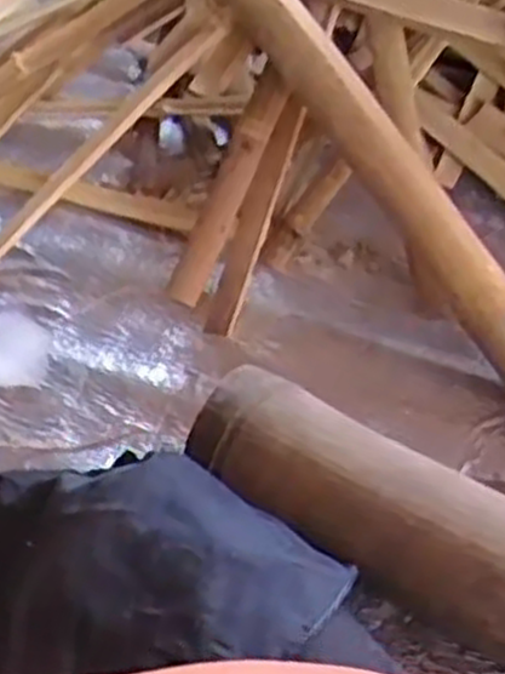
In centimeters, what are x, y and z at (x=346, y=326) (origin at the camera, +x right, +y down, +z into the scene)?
(8.7, -0.9, 90.8)

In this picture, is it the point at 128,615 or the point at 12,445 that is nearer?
the point at 128,615

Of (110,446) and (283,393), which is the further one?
(110,446)

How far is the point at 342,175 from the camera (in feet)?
3.070

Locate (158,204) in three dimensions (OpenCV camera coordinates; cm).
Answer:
(-10.0, -13.8, 102.9)

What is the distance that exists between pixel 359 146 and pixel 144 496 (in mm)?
385

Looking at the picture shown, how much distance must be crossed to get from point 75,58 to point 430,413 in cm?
55.7

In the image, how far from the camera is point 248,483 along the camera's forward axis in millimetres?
707

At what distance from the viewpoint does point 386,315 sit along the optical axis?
91.9cm

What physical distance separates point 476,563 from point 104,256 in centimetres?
50.8

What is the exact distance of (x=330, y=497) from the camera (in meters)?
0.683

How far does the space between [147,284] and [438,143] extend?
1.067 feet

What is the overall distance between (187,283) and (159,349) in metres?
0.112

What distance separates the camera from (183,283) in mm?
984

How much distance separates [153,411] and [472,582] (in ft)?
1.094

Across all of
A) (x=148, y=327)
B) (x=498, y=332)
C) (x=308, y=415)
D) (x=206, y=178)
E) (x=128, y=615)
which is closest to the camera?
(x=128, y=615)

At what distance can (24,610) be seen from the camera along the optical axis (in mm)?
603

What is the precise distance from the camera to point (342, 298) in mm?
932

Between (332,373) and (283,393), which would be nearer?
(283,393)

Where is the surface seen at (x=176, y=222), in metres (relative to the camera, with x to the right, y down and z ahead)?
(-0.079, -0.117, 1.011)

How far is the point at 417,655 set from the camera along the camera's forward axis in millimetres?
683

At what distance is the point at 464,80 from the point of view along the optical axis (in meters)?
1.083

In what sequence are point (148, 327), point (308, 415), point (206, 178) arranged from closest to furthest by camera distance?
1. point (308, 415)
2. point (148, 327)
3. point (206, 178)
